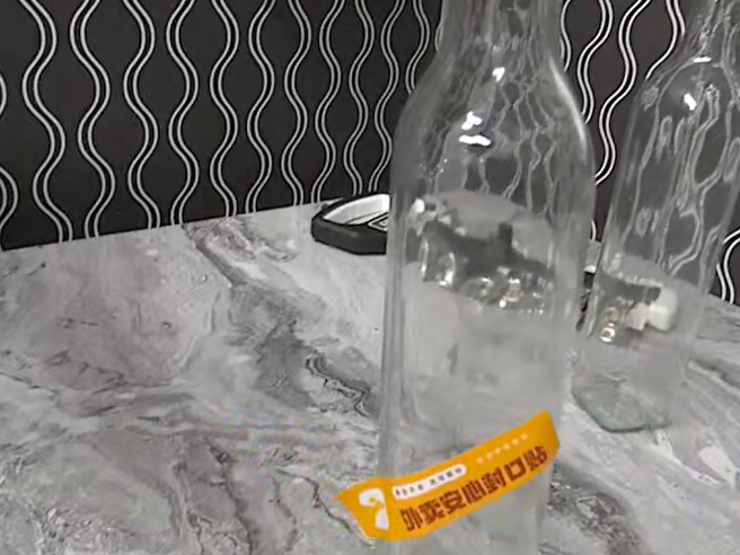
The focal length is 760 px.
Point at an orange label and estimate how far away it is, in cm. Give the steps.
Location: (451, 478)
Edge pixels: (357, 525), (559, 445)
Apparent size = √((559 − 357)² + (525 − 445)²) = 217 px
True size ≈ 7.3 cm
Distance from the camera = focal length × true size ÷ apparent size = 760 × 7.3 ÷ 217 = 25.6 cm
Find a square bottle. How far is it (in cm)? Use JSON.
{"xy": [479, 326], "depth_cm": 21.6}
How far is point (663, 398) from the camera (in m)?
0.47
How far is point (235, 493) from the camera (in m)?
0.38
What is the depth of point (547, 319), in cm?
21.8
